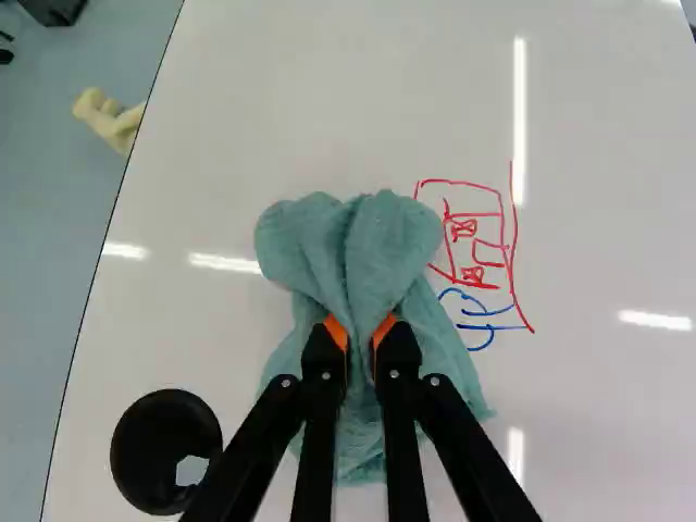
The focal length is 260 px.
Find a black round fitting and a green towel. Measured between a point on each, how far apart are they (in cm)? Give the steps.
Black round fitting: pixel (147, 450), depth ≈ 19.1 cm
Green towel: pixel (375, 245), depth ≈ 18.1 cm
Offset in the image plane ≈ 23.2 cm
Depth offset = 19.1 − 18.1 = 1.0 cm
Total distance = √(offset in the image plane² + depth offset²) = √(23.2² + 1.0²) = 23.2 cm
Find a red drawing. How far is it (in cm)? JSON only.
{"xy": [464, 228], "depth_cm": 23.1}
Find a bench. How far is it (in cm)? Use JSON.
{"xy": [609, 436], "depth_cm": 19.1}
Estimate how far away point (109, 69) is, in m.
1.20
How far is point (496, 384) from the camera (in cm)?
20.2
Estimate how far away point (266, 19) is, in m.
0.28
